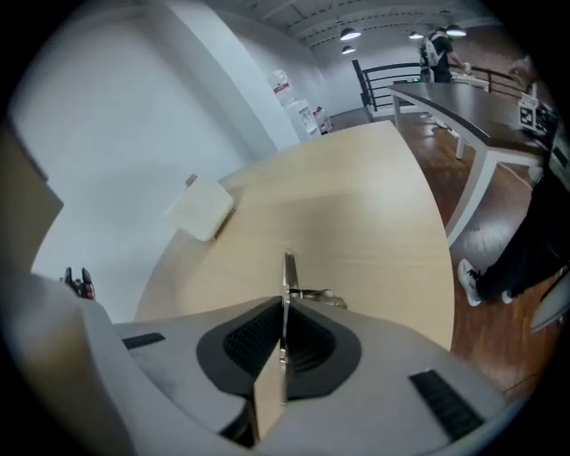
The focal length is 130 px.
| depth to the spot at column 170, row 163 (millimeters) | 614 |
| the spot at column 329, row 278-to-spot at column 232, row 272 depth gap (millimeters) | 77 |
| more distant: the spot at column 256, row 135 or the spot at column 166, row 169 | spot at column 256, row 135 |
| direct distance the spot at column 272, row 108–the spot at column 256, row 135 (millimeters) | 283 |
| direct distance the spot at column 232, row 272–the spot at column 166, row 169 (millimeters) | 831 |
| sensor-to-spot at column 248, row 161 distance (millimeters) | 1111 |
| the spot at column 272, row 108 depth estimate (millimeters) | 915 |
